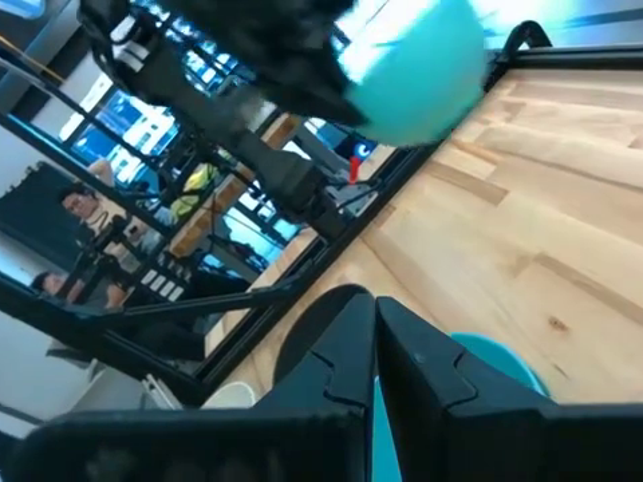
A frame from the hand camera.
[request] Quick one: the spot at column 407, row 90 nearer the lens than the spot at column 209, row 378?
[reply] Yep.
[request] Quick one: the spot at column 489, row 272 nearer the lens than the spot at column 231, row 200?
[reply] Yep.
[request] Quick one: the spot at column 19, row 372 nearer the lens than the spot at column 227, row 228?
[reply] Nope.
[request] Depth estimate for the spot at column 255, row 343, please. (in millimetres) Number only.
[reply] 730
